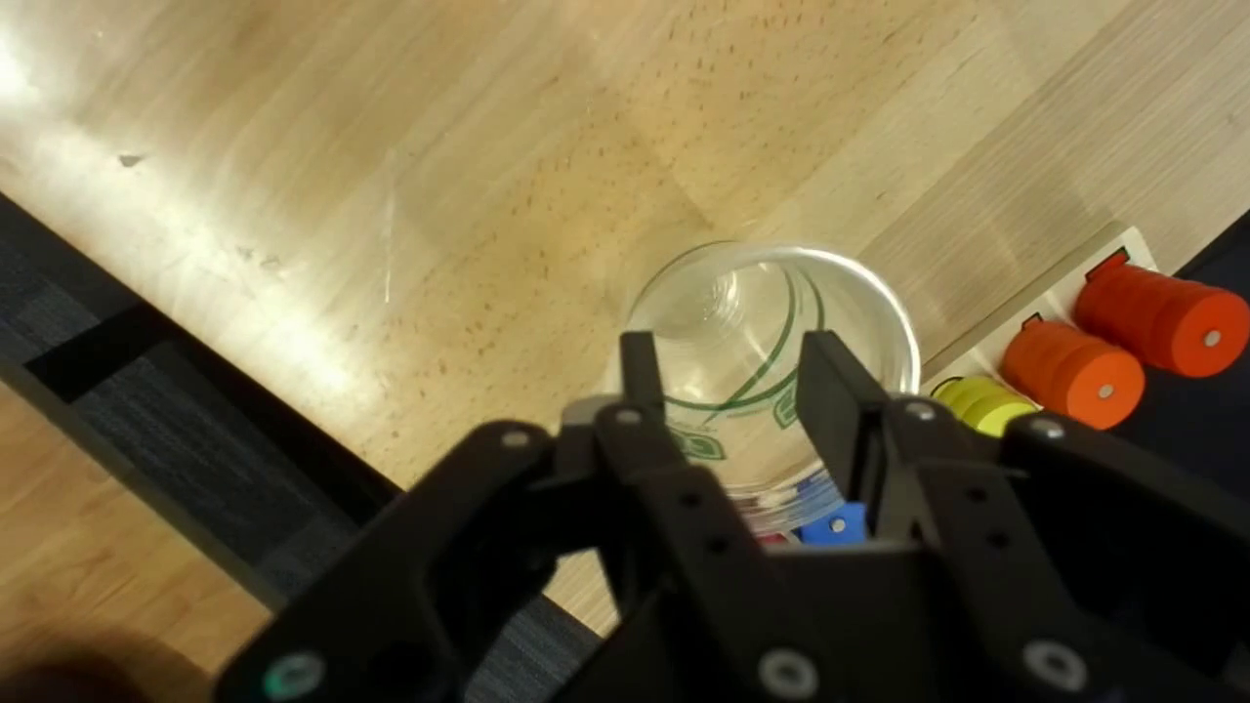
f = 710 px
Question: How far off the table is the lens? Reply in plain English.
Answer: The lens's height over the table is 29.8 centimeters.

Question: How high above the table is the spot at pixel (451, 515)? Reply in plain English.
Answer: The spot at pixel (451, 515) is 20.9 centimeters above the table.

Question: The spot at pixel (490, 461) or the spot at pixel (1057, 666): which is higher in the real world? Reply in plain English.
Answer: The one that's higher is the spot at pixel (1057, 666).

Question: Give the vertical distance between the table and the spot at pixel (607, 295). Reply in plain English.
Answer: Measured up from the table, the spot at pixel (607, 295) is at 0.0 centimeters.

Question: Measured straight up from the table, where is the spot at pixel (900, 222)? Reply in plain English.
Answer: The spot at pixel (900, 222) is 0.0 centimeters above the table.

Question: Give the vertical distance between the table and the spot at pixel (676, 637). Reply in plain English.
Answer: The spot at pixel (676, 637) is 23.3 centimeters above the table.

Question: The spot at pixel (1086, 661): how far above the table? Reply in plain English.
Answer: Measured up from the table, the spot at pixel (1086, 661) is at 24.9 centimeters.

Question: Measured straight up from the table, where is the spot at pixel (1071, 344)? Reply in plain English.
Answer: The spot at pixel (1071, 344) is 4.0 centimeters above the table.

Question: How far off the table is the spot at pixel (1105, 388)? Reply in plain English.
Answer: The spot at pixel (1105, 388) is 5.2 centimeters above the table.

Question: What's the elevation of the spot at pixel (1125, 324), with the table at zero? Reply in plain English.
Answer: Measured up from the table, the spot at pixel (1125, 324) is at 3.9 centimeters.

